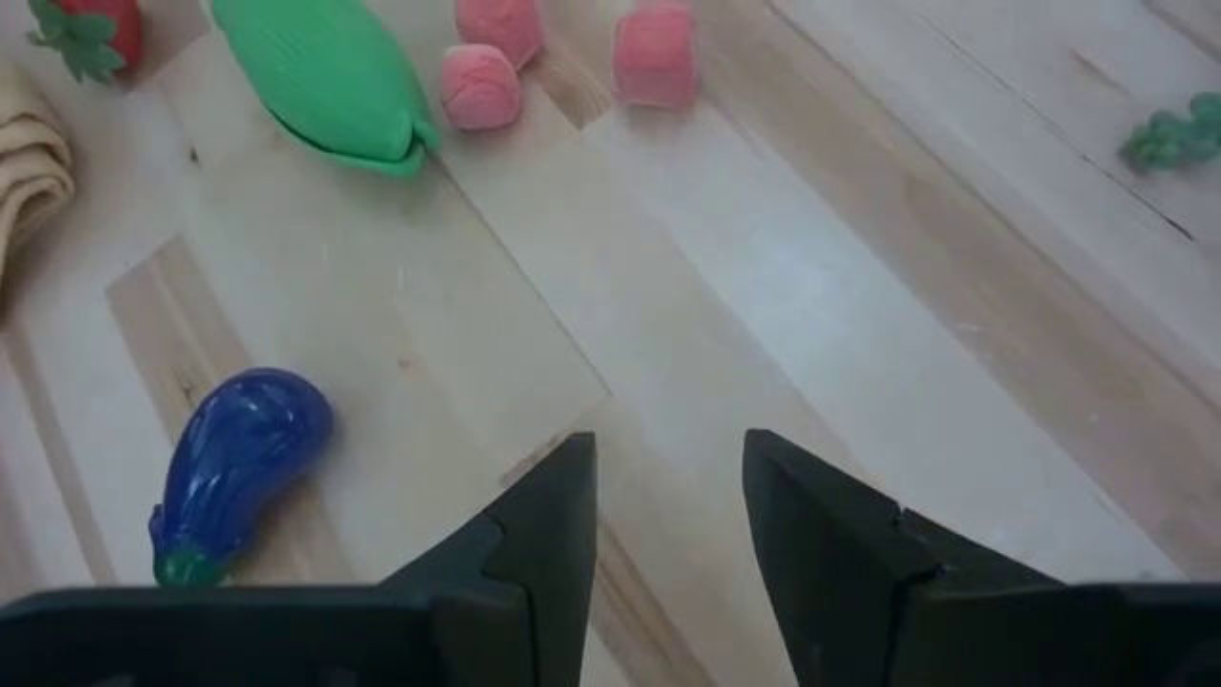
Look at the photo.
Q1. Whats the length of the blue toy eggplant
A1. Approximately 66 mm

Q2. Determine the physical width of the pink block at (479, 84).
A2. Approximately 25 mm

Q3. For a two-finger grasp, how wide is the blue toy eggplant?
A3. Approximately 31 mm

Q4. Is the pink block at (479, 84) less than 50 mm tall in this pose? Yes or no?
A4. Yes

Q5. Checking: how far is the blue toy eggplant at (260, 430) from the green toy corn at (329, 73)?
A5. Approximately 110 mm

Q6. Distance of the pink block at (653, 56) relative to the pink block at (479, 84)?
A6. Approximately 56 mm

